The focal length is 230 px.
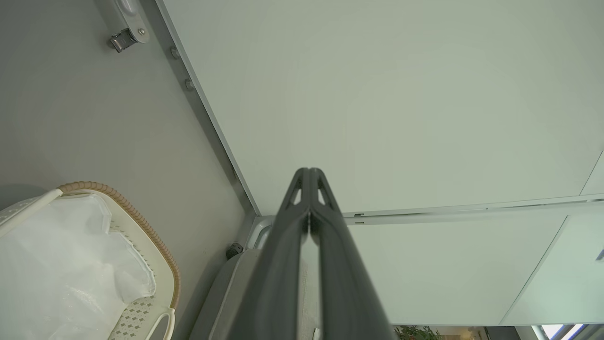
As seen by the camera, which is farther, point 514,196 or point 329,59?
point 514,196

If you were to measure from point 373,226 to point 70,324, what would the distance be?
2.847 ft

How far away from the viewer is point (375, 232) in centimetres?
92.8

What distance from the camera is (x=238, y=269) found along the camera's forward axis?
0.683m

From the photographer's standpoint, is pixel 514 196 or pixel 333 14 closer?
pixel 333 14

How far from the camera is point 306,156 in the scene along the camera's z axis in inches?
29.98

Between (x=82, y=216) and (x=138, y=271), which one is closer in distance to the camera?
(x=82, y=216)

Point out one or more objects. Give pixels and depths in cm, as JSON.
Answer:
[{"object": "wall rail", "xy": [463, 208], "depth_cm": 81.7}]

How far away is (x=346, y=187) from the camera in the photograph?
2.682 ft

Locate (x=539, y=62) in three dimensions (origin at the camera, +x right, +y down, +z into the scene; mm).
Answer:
(547, -232, 506)

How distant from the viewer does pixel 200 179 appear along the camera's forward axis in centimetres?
73.9

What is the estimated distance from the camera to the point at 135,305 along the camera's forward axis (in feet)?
1.362

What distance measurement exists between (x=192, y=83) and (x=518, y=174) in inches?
41.65

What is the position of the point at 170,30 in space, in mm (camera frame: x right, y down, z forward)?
(-346, -343, 584)

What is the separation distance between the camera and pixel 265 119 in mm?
699

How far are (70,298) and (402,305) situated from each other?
1.401 meters

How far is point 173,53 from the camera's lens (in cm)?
67.2

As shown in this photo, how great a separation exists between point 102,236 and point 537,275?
1487 mm
